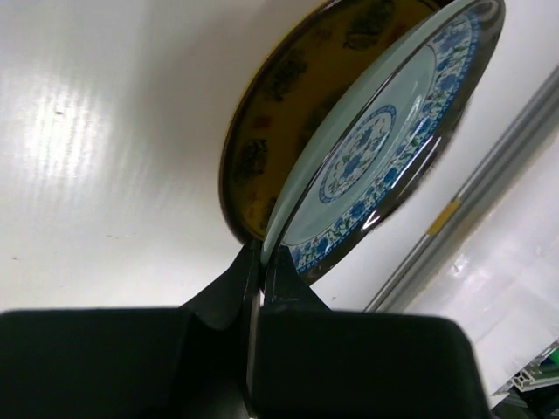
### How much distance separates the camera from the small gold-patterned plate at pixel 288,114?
15.7 centimeters.

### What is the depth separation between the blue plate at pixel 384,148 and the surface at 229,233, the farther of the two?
3.1 centimeters.

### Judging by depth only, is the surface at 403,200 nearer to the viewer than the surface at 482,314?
Yep.

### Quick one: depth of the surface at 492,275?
35.8 centimeters.

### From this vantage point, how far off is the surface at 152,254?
19.2 centimeters.

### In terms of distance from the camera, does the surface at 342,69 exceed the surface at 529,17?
Nope.

